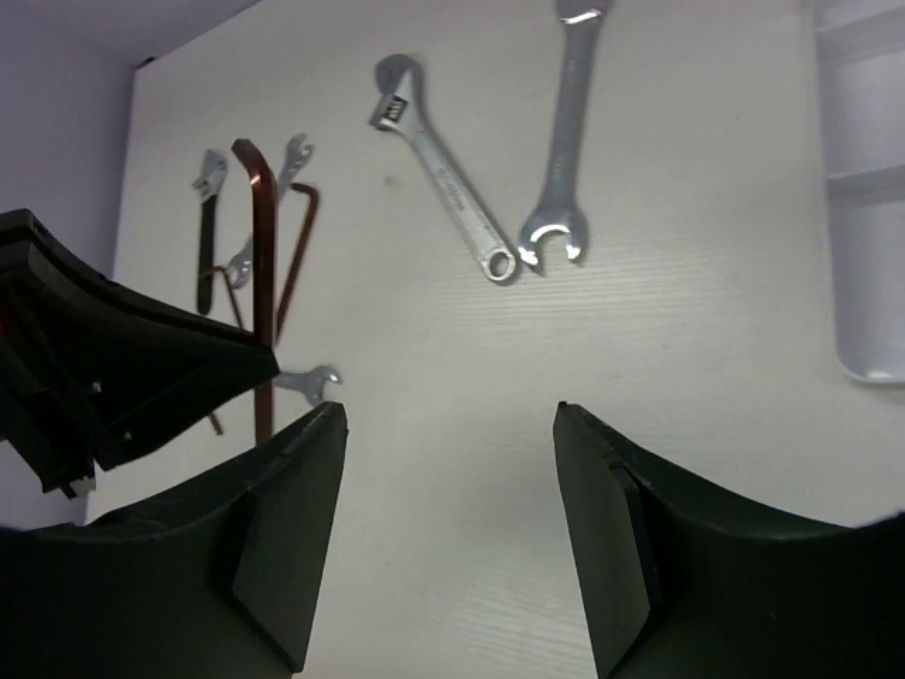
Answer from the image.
Q: Estimate the straight-line distance from the gripper tips to the long silver open-end wrench at pixel <400, 113>. Report lengths in millimeters.
A: 386 mm
Q: what sideways move puts the gripper in line with the white tray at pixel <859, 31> in millimeters?
A: 210 mm right
Q: Ignoring left-right and up-down, how far ahead of the fingers along the tool axis is the white tray in millimeters?
A: 225 mm
